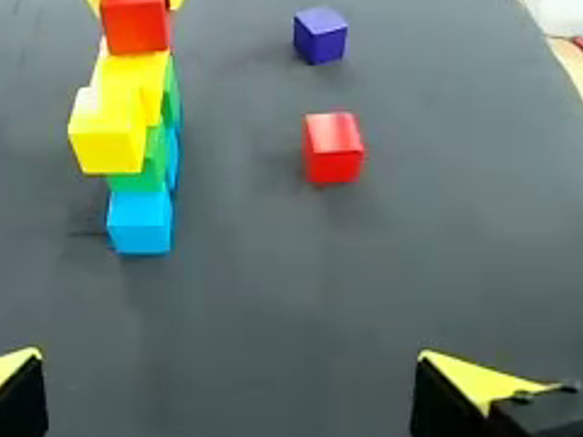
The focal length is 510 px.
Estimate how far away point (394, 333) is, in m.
0.251
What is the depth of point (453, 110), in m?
0.348
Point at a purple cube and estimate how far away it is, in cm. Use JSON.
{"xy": [319, 27], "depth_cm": 36.0}
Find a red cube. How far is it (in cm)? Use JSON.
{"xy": [331, 137], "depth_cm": 29.5}
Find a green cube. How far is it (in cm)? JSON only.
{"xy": [151, 173], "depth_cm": 26.3}
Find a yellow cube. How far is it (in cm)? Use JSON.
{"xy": [103, 120], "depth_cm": 23.0}
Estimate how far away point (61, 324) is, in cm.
26.0
